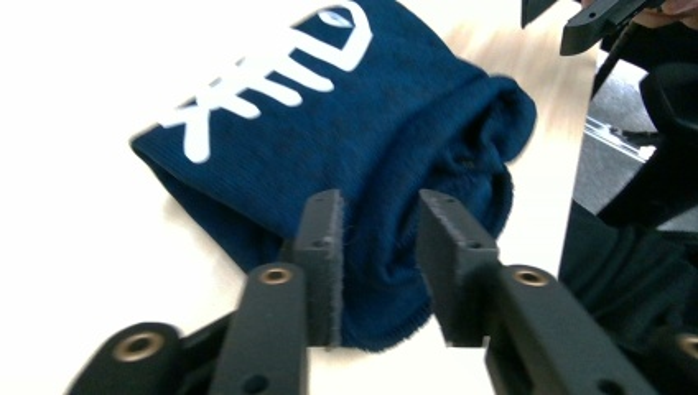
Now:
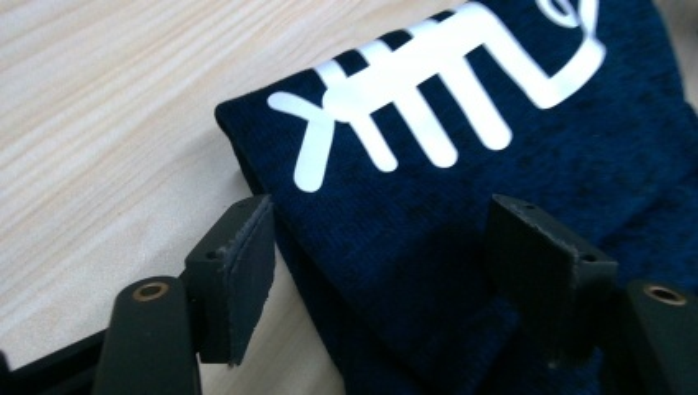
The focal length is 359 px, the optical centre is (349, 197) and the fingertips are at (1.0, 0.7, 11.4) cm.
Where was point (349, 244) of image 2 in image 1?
[240, 183]
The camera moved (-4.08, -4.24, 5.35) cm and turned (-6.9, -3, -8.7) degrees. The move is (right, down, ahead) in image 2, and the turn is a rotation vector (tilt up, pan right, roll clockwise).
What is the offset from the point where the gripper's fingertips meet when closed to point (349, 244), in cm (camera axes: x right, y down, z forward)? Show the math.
In image 1: (240, 183)
Lens distortion: small
Without the rotation = (240, 183) rotated by (6.9, 3, 8.7) degrees = (265, 125)
Disparity in y = 125 − 244 = -119 px
Pixels from centre = 125 − 197 = -72 px
Depth = (focal length × move down − pixels from centre × move ahead) / disparity = (359 × (-4.24) − (-72) × 5.35) / (-119) = (-1522.16 − (-385.2)) / (-119) = -1136.96 / (-119) = 9.6 cm
Right of the camera = (x − centre x) × depth / focal length = (349 − 349) × 9.6 / 359 = 0.0 cm
Down from the camera = (y − centre y) × depth / focal length = (244 − 197) × 9.6 / 359 = 1.3 cm
From the fingertips = (right, down, depth) − fingertips = (0.0, 1.3, 9.6) − (1.0, 0.7, 11.4) = (-1.0, 0.6, -1.8) cm
Between the fingers? yes
